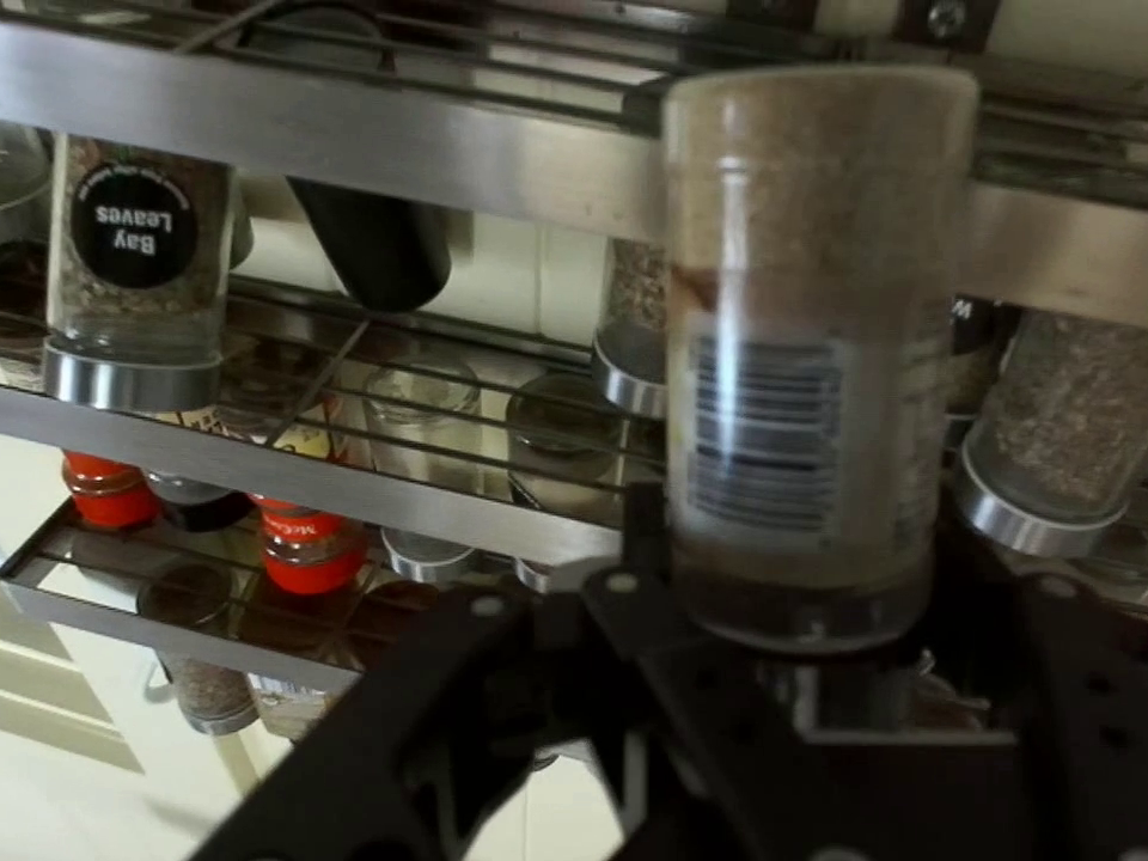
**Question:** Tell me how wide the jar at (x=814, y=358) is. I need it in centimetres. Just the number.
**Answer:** 3.9

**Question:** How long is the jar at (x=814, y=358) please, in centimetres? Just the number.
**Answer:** 8.0

